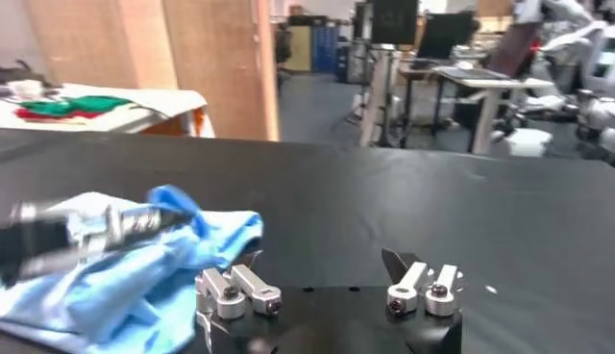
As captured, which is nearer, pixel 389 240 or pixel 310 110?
pixel 389 240

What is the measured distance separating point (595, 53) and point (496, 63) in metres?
0.397

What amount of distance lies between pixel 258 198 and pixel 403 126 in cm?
203.5

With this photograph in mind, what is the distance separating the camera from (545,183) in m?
0.512

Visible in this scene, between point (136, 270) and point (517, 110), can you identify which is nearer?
point (136, 270)

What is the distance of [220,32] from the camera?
1.836 m

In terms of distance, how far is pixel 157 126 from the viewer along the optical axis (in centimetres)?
126.2

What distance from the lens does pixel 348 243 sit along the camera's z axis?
38.1cm

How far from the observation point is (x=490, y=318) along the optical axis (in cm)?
28.1

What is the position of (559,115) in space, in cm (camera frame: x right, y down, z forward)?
(98.6, -26.0, 123.1)

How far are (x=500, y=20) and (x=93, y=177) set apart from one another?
6901 millimetres

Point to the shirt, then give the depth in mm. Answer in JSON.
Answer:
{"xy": [144, 278], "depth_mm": 267}

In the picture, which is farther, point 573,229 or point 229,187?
point 229,187

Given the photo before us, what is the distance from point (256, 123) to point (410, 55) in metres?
1.740

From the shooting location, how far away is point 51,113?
0.875 meters

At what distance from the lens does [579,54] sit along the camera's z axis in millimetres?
1569

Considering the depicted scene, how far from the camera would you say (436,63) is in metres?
2.358

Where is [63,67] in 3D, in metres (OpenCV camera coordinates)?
(-1.603, -0.746, 2.047)
